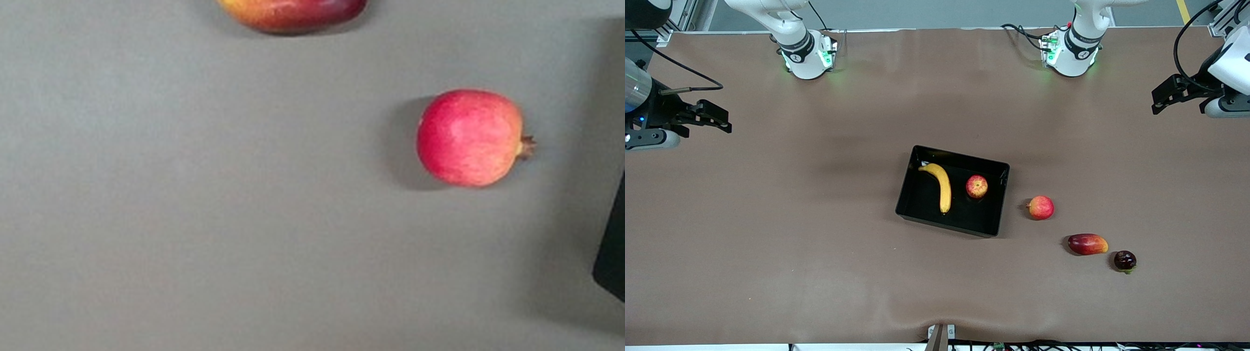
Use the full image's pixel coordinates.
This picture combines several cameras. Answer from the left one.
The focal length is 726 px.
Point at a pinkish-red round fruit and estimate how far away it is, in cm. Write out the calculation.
Pixel: (470, 137)
Endpoints: (416, 139), (527, 139)
Span in the image = 527 − 416 = 111 px
Real span ≈ 8.2 cm
Depth = focal length × real span / span in the image = 726 × 8.2 / 111 = 53.6 cm
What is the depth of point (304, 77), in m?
0.597
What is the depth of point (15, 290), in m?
0.647
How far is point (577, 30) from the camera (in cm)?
57.8
